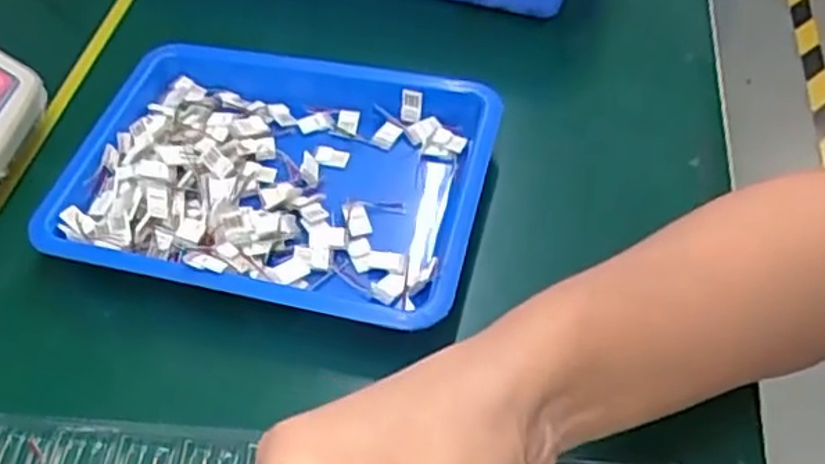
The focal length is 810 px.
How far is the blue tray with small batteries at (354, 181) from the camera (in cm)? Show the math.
Edges: (88, 133), (477, 214)
Physical span ≈ 21.7 cm
Span in the image = √((477 - 88)² + (214 - 133)²) = 397 px
Depth = focal length · physical span / span in the image = 810 · 21.7 / 397 = 44.3 cm
